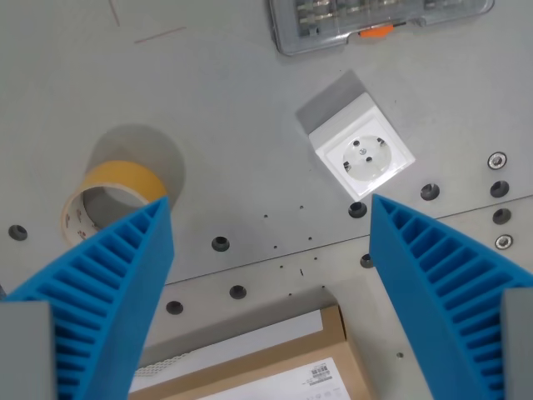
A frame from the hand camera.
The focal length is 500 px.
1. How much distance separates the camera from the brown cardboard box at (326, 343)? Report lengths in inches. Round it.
Approx. 19 inches
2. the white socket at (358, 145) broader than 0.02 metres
Yes
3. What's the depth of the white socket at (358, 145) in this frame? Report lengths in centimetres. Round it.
Approx. 43 centimetres
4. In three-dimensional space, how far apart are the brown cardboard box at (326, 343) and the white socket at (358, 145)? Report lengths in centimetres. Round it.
Approx. 20 centimetres
